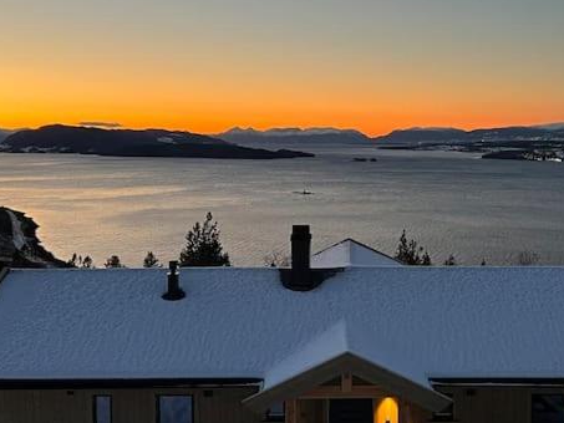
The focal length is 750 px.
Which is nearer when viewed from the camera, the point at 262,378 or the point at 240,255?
the point at 262,378

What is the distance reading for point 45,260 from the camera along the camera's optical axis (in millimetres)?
62647

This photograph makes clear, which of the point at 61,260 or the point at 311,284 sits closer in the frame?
the point at 311,284

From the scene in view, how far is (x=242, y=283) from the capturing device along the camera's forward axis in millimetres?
16107

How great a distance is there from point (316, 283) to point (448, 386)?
377cm

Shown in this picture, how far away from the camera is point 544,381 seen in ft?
42.5

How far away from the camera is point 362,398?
1367 cm

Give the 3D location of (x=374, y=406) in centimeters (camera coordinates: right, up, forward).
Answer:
(172, -360, 1388)

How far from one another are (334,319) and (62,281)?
19.4 ft

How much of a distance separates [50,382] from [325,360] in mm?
5044

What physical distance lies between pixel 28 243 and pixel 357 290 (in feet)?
216

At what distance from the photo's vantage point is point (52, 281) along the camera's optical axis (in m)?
16.5

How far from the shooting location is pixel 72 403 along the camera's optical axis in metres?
14.1

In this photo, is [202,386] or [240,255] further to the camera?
[240,255]

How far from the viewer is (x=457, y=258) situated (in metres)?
67.9

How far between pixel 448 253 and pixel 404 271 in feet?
186

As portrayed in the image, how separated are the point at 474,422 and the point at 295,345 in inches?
140

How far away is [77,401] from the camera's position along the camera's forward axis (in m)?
14.0

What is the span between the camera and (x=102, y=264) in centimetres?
6903

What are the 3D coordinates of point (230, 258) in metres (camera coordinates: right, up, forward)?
(-4.55, -4.26, 69.23)

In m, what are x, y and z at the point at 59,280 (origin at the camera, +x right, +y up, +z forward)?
(-4.70, -1.47, 16.45)
